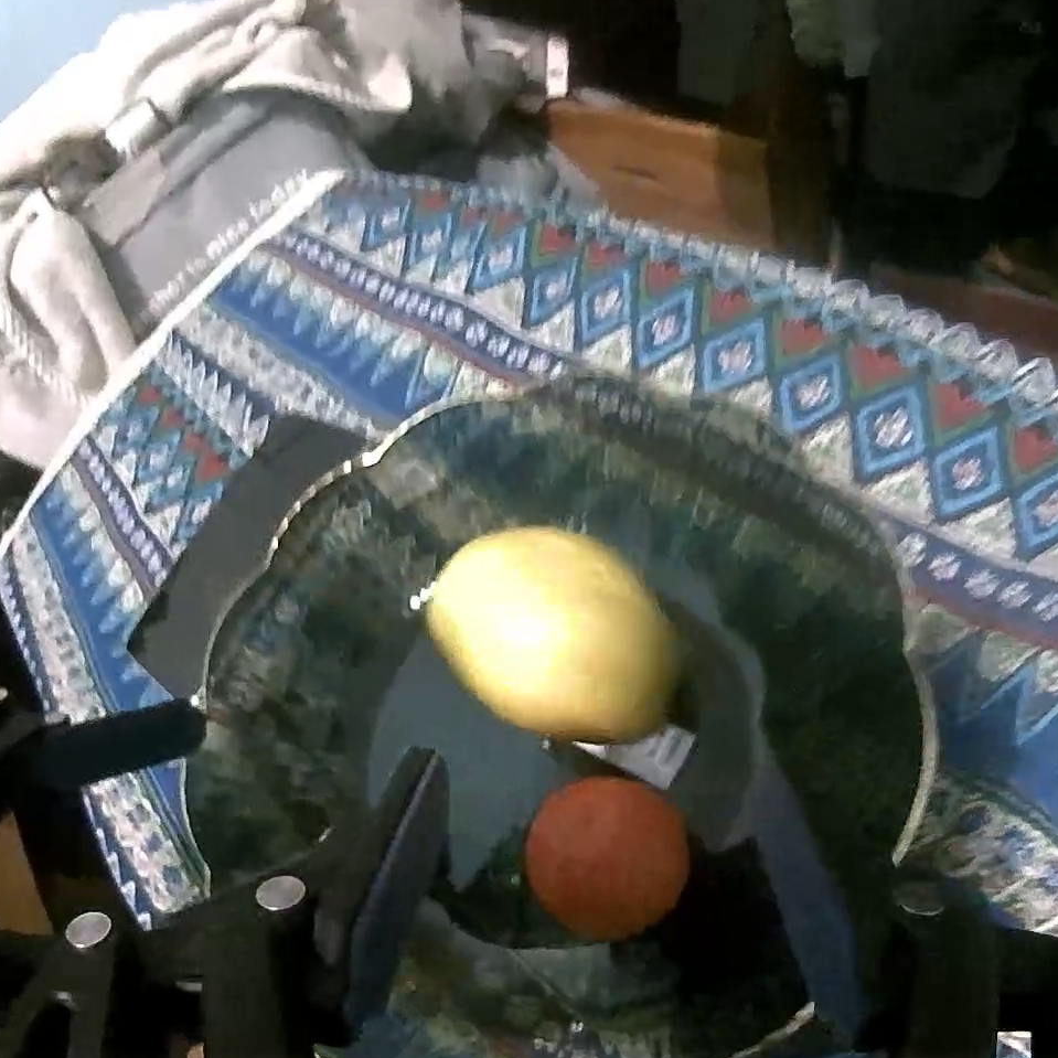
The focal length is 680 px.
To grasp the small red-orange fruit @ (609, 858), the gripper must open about 0.045 m.
